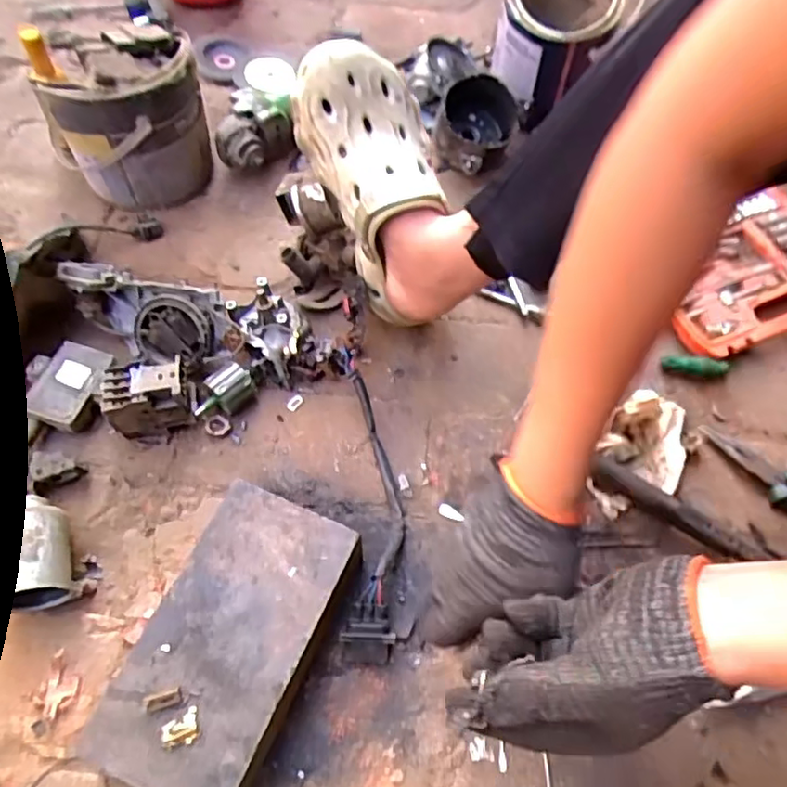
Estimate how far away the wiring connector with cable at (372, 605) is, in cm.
57.1
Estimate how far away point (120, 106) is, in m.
0.625
